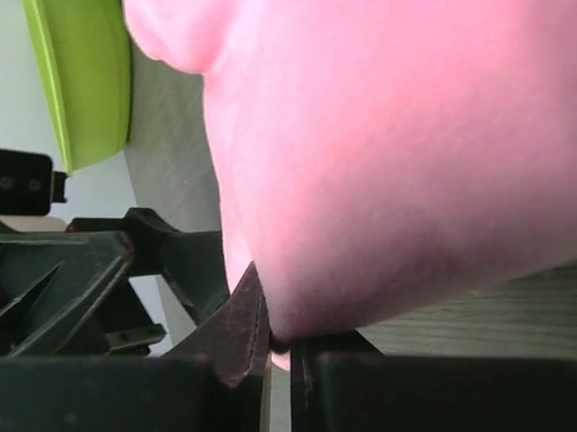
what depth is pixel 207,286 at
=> About 0.29 metres.
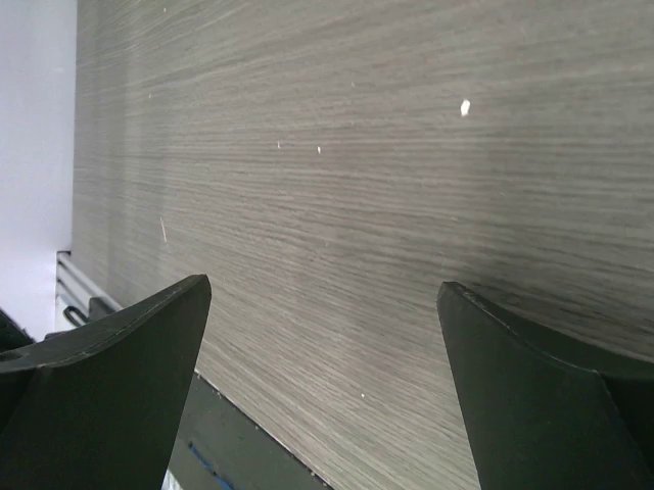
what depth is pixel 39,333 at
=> About 0.63 metres.
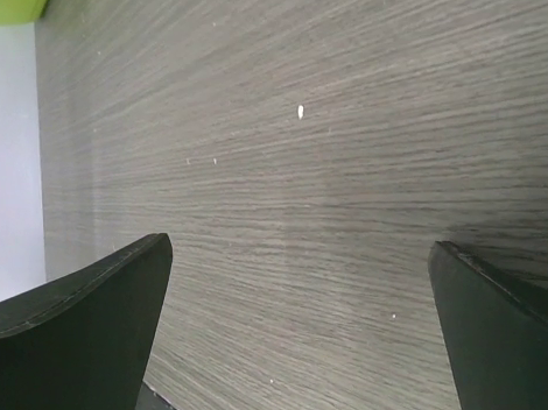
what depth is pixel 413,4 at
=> About 0.15 metres.
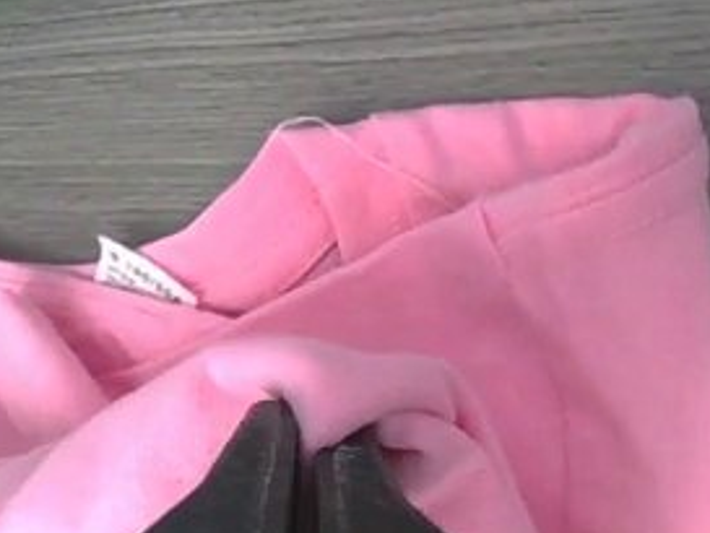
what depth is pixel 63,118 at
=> About 0.26 metres.
